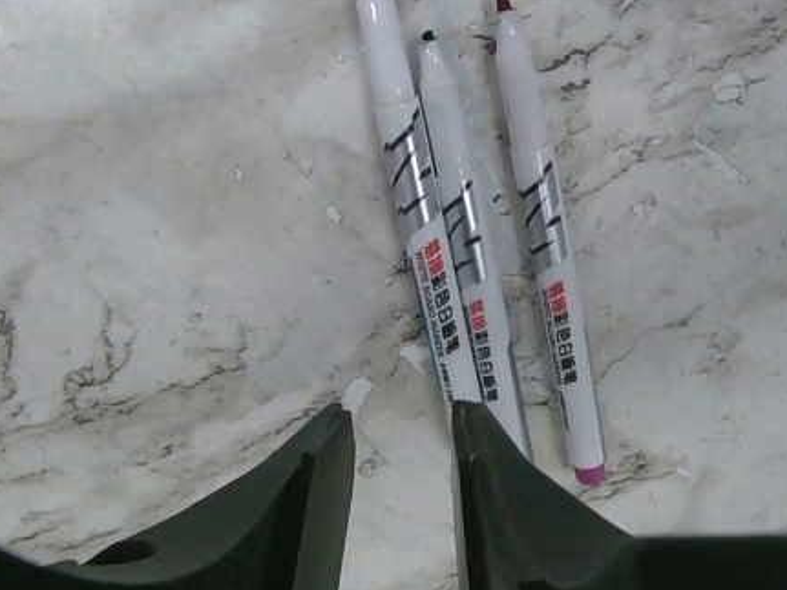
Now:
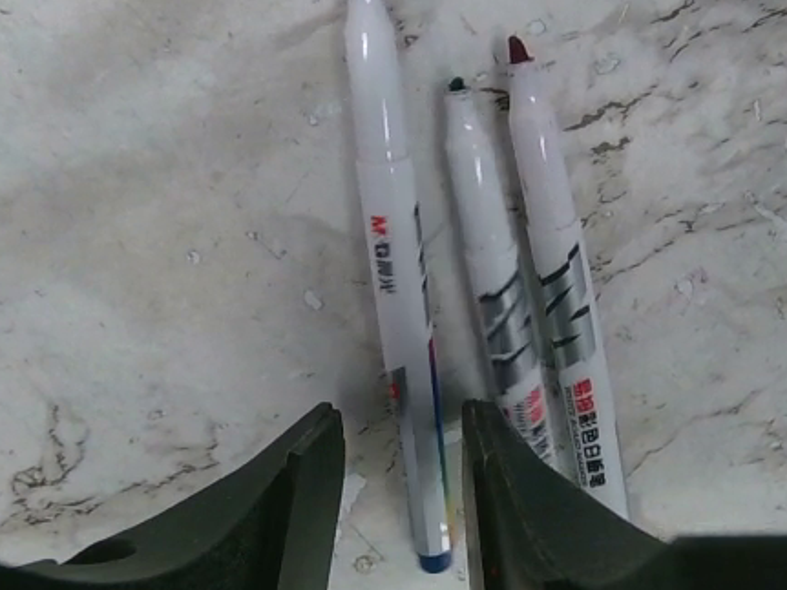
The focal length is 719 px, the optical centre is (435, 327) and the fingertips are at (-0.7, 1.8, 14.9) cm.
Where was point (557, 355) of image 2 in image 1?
[535, 261]
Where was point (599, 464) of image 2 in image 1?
[572, 362]
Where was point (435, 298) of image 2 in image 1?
[434, 210]
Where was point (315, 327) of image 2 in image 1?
[335, 238]
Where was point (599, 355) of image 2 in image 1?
[570, 262]
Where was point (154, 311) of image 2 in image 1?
[201, 221]
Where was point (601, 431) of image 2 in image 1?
[573, 331]
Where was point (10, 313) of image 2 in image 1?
[79, 220]
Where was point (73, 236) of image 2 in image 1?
[139, 153]
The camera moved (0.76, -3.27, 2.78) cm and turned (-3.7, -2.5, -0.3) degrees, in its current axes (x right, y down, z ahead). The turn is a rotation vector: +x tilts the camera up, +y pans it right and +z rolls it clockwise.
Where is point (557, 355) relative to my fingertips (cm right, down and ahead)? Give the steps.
Same point in image 1: (535, 261)
Lens distortion: small
Corrected for the turn = (535, 261) rotated by (3.7, 2.5, 0.3) degrees = (569, 214)
Disparity in y = 214 - 355 = -141 px
Pixels from centre = 214 - 327 = -113 px
Depth = (focal length * move down - pixels from centre * move ahead) / disparity = (719 * (-3.27) - (-113) * 2.78) / (-141) = (-2351.13 - (-314.14)) / (-141) = -2036.99 / (-141) = 14.4 cm
Right of the camera = (x - centre x) * depth / focal length = (557 - 435) * 14.4 / 719 = 2.4 cm
Down from the camera = (y - centre y) * depth / focal length = (355 - 327) * 14.4 / 719 = 0.6 cm
Offset = (right, down, depth) - fingertips = (2.4, 0.6, 14.4) - (-0.7, 1.8, 14.9) = (3.1, -1.2, -0.5) cm
Is that point where the fingertips would close? maybe
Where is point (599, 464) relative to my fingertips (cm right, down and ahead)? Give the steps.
Same point in image 1: (572, 362)
Lens distortion: small
Corrected for the turn = (572, 362) rotated by (3.7, 2.5, 0.3) degrees = (605, 316)
Disparity in y = 316 - 464 = -148 px
Pixels from centre = 316 - 327 = -11 px
Depth = (focal length * move down - pixels from centre * move ahead) / disparity = (719 * (-3.27) - (-11) * 2.78) / (-148) = (-2351.13 - (-30.58)) / (-148) = -2320.55 / (-148) = 15.7 cm
Right of the camera = (x - centre x) * depth / focal length = (599 - 435) * 15.7 / 719 = 3.6 cm
Down from the camera = (y - centre y) * depth / focal length = (464 - 327) * 15.7 / 719 = 3.0 cm
Offset = (right, down, depth) - fingertips = (3.6, 3.0, 15.7) - (-0.7, 1.8, 14.9) = (4.3, 1.2, 0.8) cm
Is that point where the fingertips would close? maybe
